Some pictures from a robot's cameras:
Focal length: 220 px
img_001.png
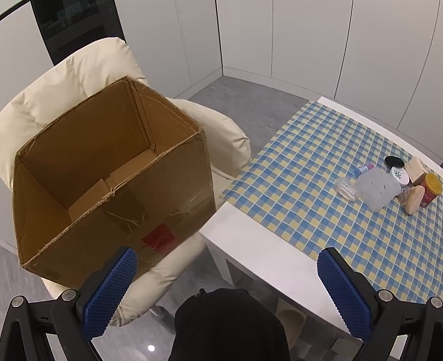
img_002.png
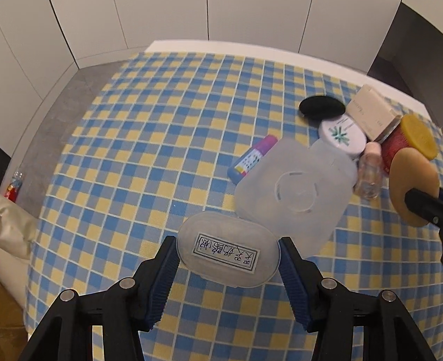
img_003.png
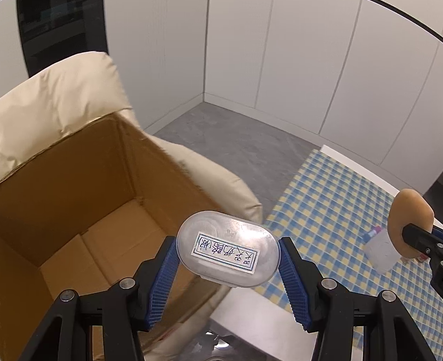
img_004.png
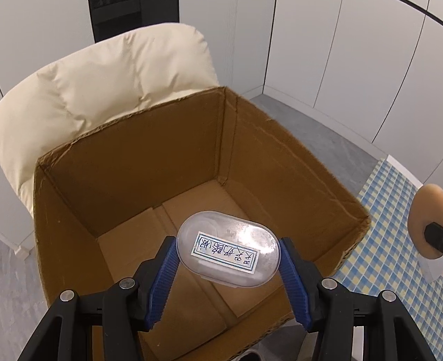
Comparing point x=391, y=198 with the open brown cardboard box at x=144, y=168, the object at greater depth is point x=391, y=198.
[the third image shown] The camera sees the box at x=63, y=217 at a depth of 0.314 m.
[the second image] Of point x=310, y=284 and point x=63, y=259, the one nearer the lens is point x=310, y=284.
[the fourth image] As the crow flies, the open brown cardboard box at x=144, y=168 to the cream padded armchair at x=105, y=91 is 0.196 m.
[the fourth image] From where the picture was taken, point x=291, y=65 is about 1.253 m away.
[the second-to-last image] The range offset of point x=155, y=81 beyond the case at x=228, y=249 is 0.981 m.
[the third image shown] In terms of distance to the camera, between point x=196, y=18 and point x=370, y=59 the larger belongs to point x=196, y=18.
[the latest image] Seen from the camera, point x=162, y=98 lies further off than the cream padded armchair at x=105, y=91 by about 0.080 m.
